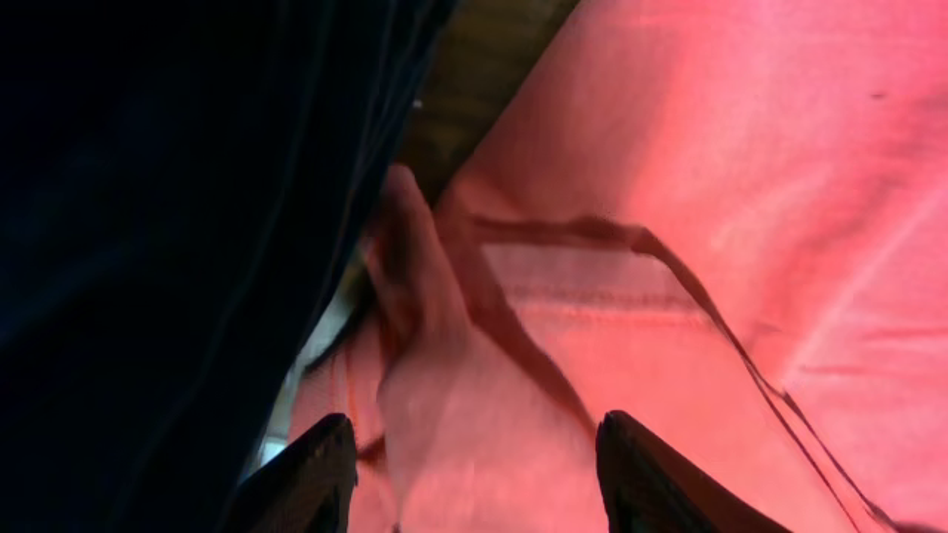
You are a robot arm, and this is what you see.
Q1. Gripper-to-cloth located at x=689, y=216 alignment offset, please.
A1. 7.1 cm to the right and 1.7 cm up

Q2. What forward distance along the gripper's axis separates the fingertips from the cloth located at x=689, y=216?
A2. around 8.0 cm

